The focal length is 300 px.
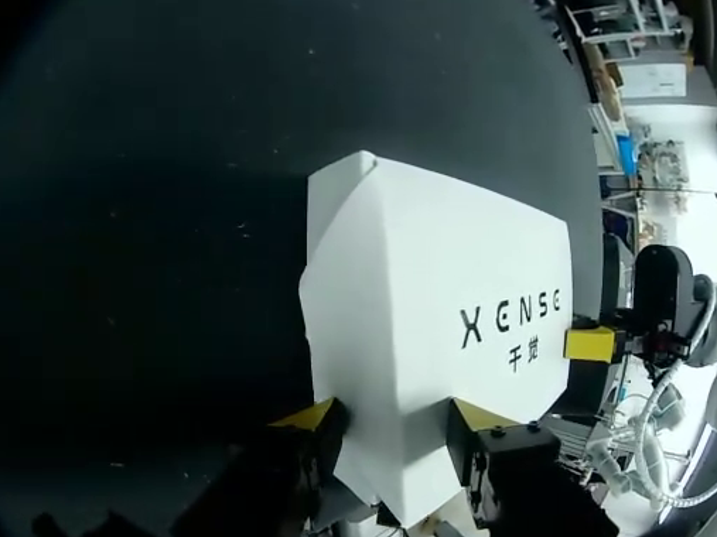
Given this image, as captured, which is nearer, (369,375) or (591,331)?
(369,375)

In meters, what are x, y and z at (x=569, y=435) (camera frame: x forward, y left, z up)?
(1.300, -1.303, -1.036)

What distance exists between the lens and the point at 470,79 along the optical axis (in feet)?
0.65

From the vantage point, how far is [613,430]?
3.834ft

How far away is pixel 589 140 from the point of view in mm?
470

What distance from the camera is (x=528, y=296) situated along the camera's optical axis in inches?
5.76

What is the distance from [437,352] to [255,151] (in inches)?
4.24

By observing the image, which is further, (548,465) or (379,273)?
(379,273)

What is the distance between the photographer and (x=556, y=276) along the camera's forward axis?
0.571 ft

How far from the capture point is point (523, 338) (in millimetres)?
143

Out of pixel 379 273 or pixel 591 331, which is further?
pixel 591 331

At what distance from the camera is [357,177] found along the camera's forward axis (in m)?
0.10

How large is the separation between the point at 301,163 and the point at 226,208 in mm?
38

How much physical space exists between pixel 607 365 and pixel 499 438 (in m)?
1.19

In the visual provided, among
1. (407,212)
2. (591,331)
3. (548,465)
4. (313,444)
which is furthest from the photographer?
(591,331)

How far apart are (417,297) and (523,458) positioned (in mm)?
62

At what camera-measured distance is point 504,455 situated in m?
0.06

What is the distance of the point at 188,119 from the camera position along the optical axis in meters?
0.09

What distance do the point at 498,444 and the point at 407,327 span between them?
0.05m

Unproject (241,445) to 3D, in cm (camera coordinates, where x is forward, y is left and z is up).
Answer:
(7.0, 3.6, -5.0)

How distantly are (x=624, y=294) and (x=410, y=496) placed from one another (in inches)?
54.80

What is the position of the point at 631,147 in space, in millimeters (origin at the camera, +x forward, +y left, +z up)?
(1137, -1620, 823)

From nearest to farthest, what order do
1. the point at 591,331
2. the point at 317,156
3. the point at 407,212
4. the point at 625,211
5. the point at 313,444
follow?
the point at 313,444
the point at 407,212
the point at 317,156
the point at 591,331
the point at 625,211
